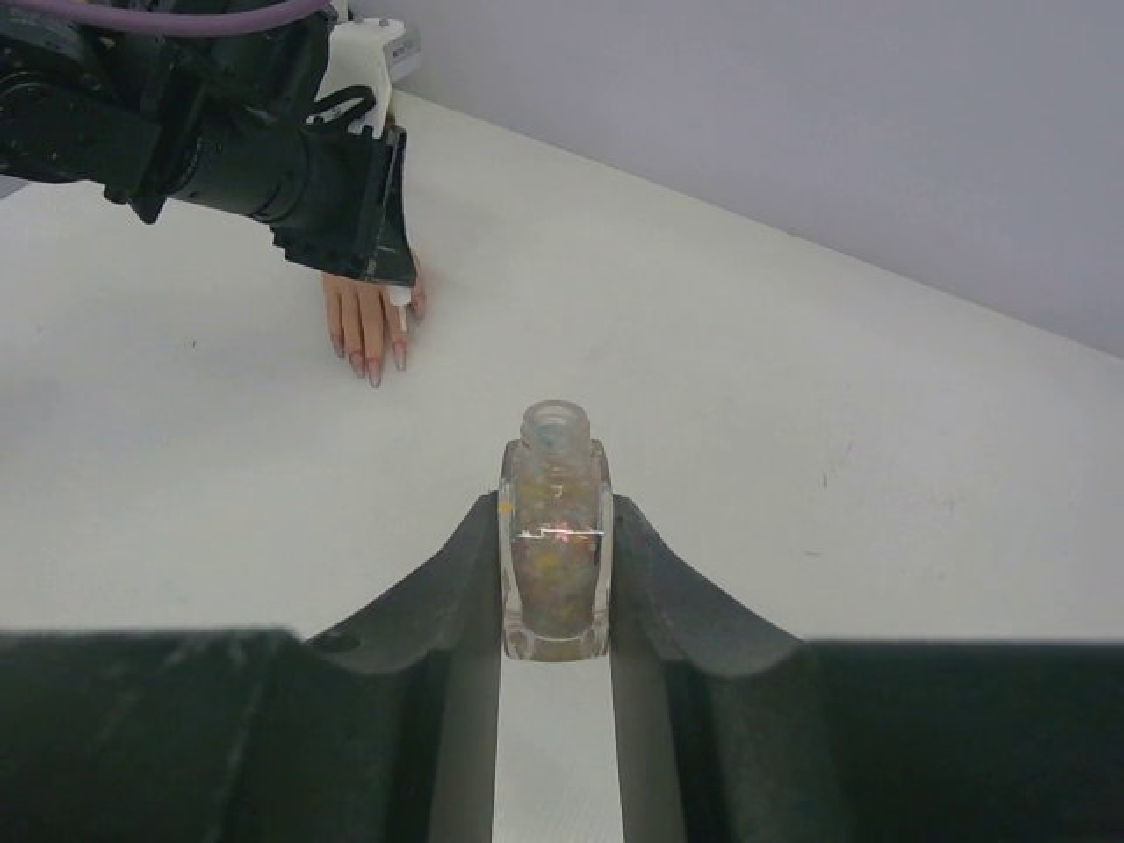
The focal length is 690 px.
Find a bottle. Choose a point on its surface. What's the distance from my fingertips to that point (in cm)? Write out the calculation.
Where the fingertips would meet: pixel (557, 511), depth: about 14.9 cm
Bottle: pixel (555, 490), depth: about 12.1 cm
Ahead = object depth - fingertip depth = 12.1 - 14.9 = -2.8 cm
Right of the fingertips: about 0.0 cm
Down from the fingertips: about -0.7 cm
Straight-line distance = sqrt(ahead^2 + right^2 + down^2) = sqrt((-2.8)^2 + 0.0^2 + (-0.7)^2) = 2.9 cm
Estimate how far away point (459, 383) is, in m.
0.569
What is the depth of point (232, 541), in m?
0.473
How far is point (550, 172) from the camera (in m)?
0.749
